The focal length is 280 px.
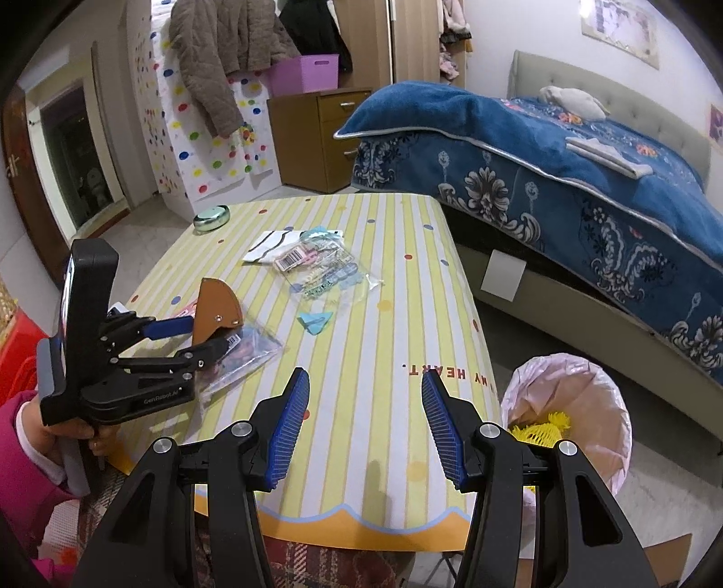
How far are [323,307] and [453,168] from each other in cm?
39.8

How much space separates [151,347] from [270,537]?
0.760 ft

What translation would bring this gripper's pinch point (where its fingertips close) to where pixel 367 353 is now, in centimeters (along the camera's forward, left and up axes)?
(10.2, -0.1, -0.2)

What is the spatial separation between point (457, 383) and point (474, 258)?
0.44 metres

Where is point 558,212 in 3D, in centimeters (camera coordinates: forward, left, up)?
(37.9, -33.5, 16.5)

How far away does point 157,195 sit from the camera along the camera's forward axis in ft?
6.80

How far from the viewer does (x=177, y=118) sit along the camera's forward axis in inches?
35.42

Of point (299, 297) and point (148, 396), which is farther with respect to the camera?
point (299, 297)

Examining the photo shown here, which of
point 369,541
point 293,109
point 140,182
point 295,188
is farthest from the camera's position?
point 140,182

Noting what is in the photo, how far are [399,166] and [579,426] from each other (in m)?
0.65

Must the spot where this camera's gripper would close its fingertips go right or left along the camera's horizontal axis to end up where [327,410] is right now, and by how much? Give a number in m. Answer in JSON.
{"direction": "left", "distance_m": 0.029}

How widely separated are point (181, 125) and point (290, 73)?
61.9 cm

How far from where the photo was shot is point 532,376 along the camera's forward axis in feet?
1.22

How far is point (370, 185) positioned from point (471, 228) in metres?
0.26

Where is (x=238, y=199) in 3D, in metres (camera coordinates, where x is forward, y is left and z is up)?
(1.440, 0.751, 0.641)

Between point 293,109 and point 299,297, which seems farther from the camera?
point 293,109

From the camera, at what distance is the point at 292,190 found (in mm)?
1562

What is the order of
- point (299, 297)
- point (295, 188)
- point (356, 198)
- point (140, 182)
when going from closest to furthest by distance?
point (299, 297), point (356, 198), point (295, 188), point (140, 182)

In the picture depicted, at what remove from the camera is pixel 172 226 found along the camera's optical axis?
144.3 centimetres

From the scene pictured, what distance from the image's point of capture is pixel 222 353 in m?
0.22

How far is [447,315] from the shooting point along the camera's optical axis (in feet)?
0.85

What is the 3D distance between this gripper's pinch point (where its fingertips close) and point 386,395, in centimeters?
8.1

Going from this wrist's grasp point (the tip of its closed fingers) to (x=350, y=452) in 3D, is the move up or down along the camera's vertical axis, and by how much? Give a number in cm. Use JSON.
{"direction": "down", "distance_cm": 6.2}

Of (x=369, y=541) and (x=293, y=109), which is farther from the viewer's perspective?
(x=293, y=109)

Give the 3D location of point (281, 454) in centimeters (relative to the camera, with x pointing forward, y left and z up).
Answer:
(7.5, 2.6, -4.6)

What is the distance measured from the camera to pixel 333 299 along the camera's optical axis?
278 mm

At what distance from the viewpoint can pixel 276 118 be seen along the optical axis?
1.28 m
